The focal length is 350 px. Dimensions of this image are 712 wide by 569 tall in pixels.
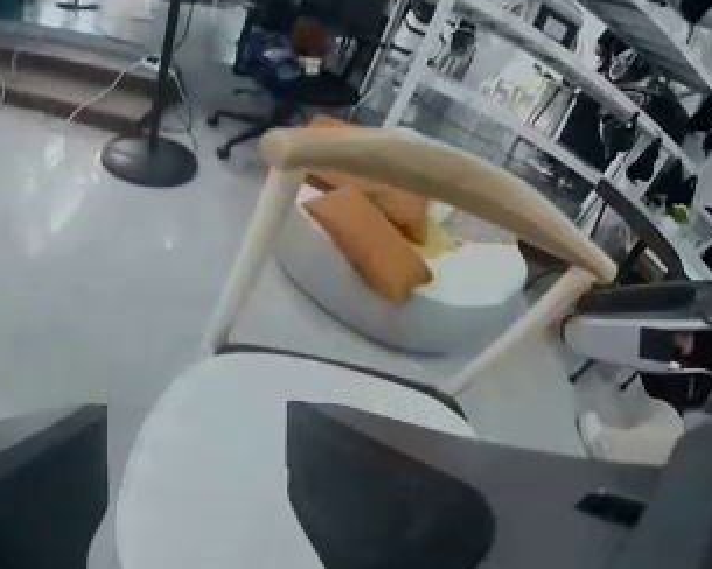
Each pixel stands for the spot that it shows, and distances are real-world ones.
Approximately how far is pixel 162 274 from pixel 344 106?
1136 millimetres

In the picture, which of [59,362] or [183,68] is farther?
[183,68]

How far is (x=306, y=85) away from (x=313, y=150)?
1.417 meters

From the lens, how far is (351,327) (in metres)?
1.155

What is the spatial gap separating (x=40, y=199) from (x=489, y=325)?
1551 millimetres

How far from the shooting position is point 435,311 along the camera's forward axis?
107.3 cm

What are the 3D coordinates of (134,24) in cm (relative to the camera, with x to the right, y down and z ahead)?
(-151.1, -201.9, 189.0)

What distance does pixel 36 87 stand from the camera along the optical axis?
42.35 inches

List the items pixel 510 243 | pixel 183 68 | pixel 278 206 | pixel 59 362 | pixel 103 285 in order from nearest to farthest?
1. pixel 278 206
2. pixel 59 362
3. pixel 103 285
4. pixel 510 243
5. pixel 183 68

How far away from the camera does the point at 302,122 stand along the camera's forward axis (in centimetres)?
189.8

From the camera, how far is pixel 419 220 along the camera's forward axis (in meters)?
1.208

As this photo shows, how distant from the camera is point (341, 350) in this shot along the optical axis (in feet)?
3.553

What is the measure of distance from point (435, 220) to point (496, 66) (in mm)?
5400

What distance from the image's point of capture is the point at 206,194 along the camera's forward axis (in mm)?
1284

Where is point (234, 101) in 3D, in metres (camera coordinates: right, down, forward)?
(-0.623, -1.047, 1.780)

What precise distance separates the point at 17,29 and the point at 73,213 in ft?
6.245

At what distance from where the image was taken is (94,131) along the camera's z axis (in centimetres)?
121.2

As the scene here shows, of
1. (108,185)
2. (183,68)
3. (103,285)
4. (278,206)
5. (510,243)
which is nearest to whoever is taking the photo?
(278,206)

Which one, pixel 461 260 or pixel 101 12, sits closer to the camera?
pixel 461 260

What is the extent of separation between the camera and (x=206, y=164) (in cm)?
143.1

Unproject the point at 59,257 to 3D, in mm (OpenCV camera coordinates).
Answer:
(-810, -53, 755)

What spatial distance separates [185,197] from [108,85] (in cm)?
95.5

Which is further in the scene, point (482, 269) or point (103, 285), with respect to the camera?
point (482, 269)
